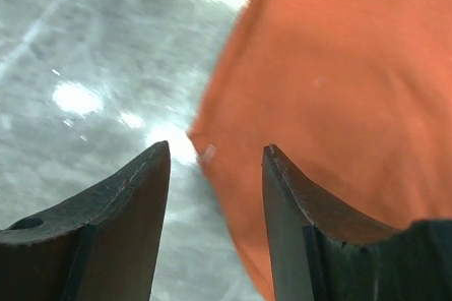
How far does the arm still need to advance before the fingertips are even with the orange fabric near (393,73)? about 5.0 cm
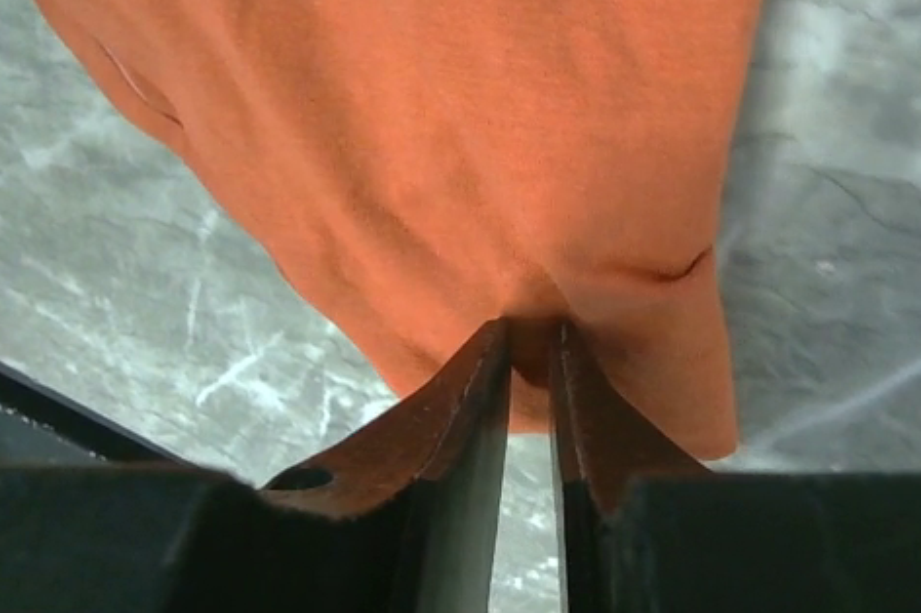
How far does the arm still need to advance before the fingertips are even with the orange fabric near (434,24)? about 2.6 cm
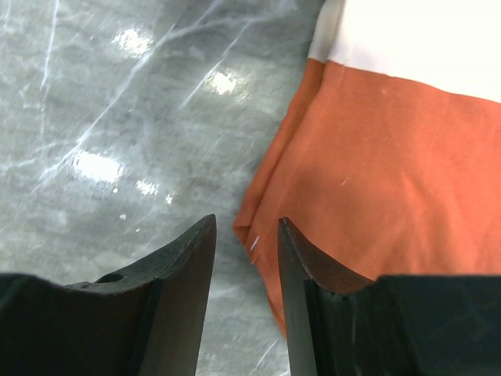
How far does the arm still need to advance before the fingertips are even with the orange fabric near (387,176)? about 3.5 cm
